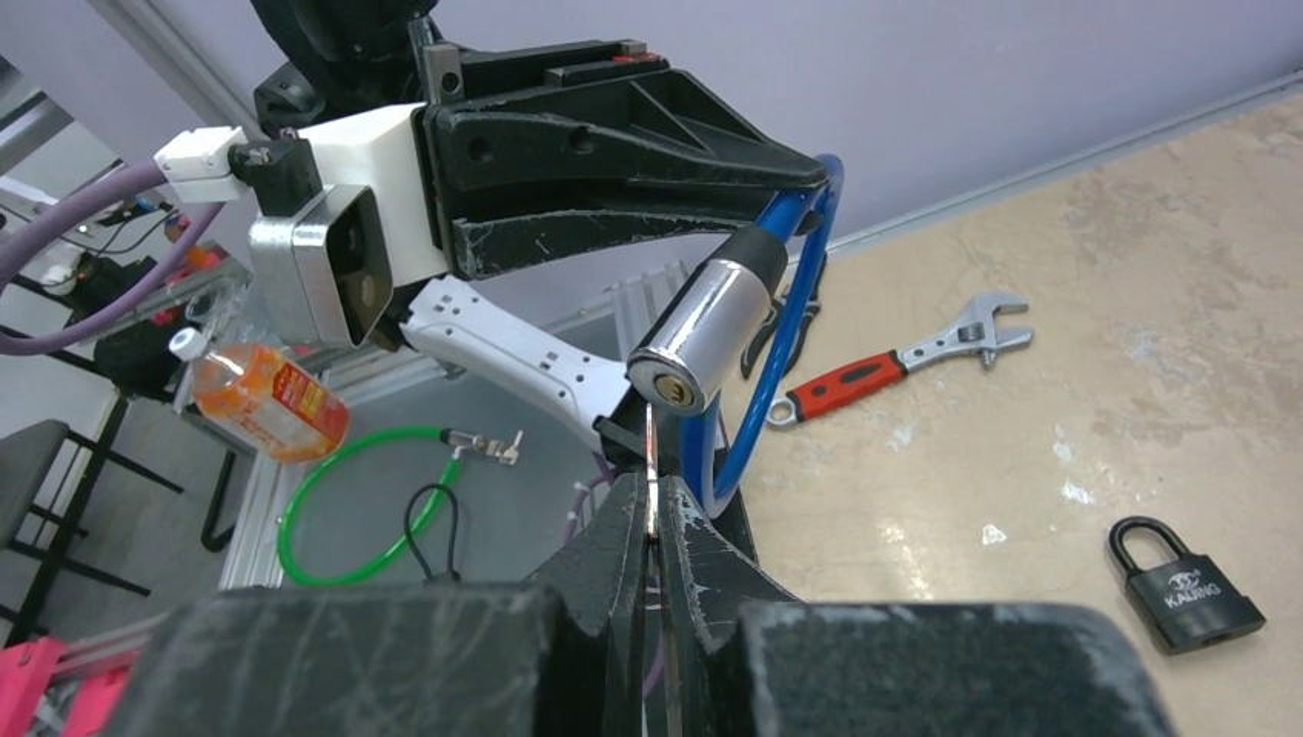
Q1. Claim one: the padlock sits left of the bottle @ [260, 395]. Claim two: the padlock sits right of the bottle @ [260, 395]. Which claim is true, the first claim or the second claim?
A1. the second claim

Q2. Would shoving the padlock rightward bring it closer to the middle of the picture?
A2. no

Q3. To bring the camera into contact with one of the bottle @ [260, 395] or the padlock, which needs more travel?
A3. the bottle

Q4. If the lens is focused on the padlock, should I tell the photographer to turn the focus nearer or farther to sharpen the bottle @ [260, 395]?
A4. farther

